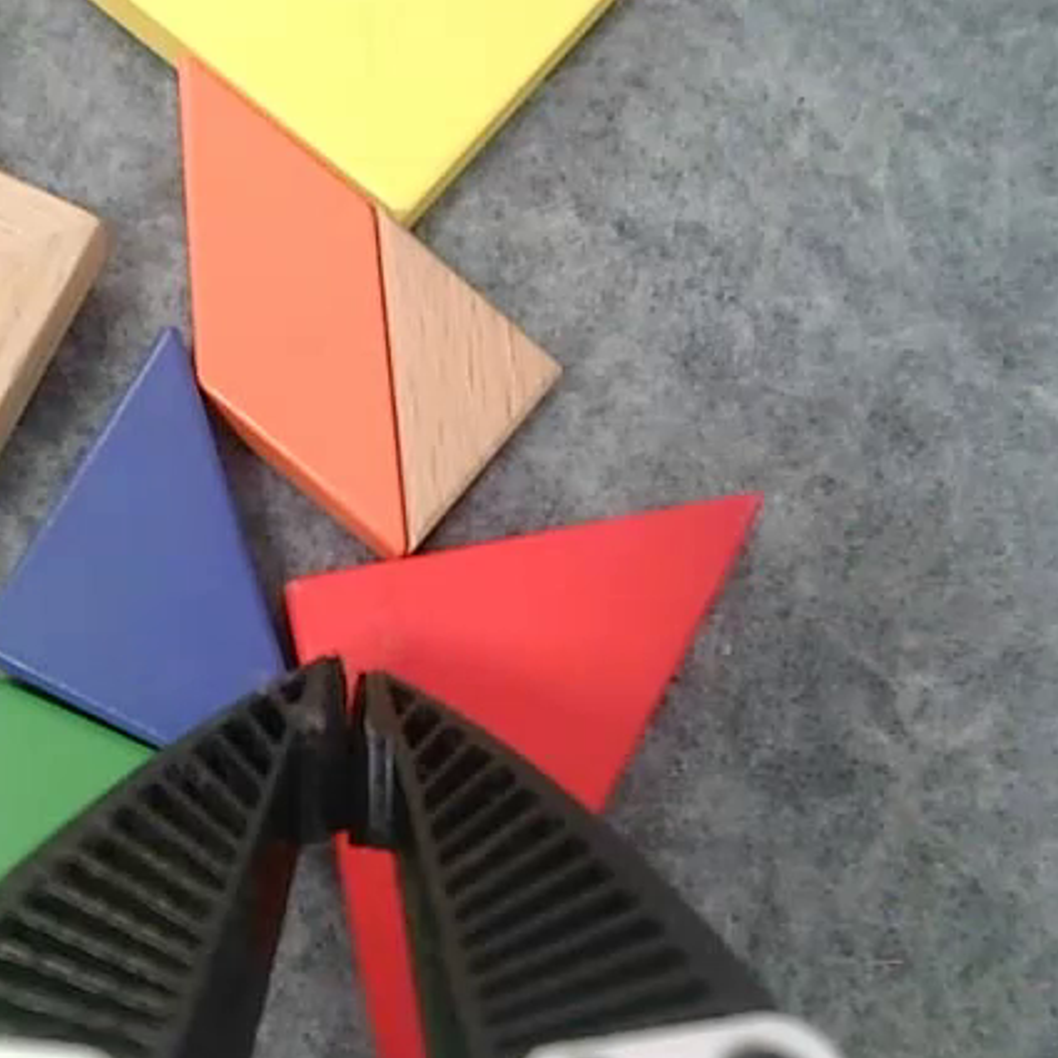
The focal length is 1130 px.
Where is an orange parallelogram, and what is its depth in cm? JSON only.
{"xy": [297, 302], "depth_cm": 15.3}
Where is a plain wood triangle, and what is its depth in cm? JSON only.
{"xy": [456, 377], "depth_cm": 15.6}
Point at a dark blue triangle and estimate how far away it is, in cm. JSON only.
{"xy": [148, 568], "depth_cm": 14.1}
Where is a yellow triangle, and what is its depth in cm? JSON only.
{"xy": [372, 16], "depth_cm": 16.4}
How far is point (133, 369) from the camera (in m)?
0.154
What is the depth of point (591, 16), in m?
0.173
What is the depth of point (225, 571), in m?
0.142
